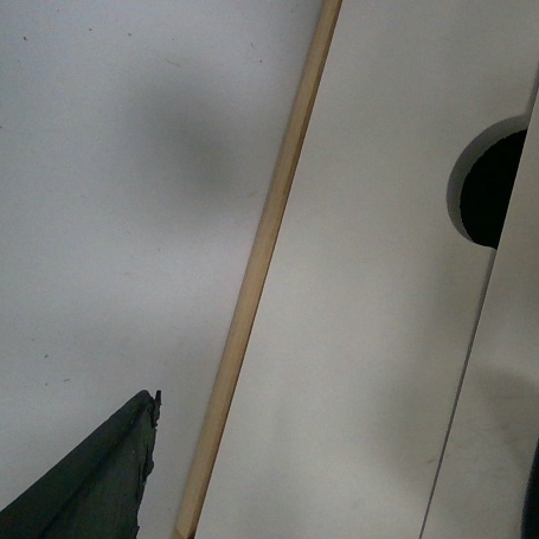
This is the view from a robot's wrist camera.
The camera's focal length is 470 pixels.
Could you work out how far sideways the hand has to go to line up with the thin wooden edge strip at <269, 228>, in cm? left: 1.9
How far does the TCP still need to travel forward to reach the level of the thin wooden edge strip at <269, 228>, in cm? 13.6
